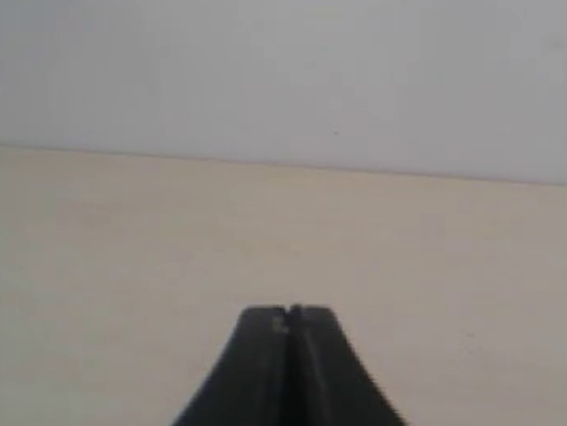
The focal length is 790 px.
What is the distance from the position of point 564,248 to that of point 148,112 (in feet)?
1.16

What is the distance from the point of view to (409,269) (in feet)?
1.81

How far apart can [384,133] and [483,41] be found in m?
0.11

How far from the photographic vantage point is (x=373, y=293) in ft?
1.72

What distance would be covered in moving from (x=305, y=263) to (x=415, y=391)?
5.57 inches

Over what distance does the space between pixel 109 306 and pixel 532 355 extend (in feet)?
0.84

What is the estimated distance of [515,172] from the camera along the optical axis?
67.4 cm

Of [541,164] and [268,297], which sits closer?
[268,297]

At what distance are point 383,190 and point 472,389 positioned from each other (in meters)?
0.25

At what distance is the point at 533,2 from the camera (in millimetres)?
592

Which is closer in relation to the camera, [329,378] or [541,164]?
[329,378]

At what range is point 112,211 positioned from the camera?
619 mm

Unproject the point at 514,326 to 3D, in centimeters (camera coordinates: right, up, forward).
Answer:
(14.2, -6.9, 49.7)

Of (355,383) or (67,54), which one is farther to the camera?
(67,54)

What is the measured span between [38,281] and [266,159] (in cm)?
23.8

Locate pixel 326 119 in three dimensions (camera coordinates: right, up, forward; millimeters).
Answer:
(36, 79, 667)

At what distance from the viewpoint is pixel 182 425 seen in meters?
0.08

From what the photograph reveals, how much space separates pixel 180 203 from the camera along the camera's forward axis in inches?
25.00

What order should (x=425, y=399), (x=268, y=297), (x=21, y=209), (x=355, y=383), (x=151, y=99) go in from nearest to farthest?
(x=355, y=383)
(x=425, y=399)
(x=268, y=297)
(x=21, y=209)
(x=151, y=99)

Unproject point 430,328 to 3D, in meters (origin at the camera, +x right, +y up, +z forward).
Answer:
(0.090, -0.070, 0.494)

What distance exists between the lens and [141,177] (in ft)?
2.22

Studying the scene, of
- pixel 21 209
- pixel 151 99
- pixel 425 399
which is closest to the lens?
pixel 425 399

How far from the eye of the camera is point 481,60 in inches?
24.49
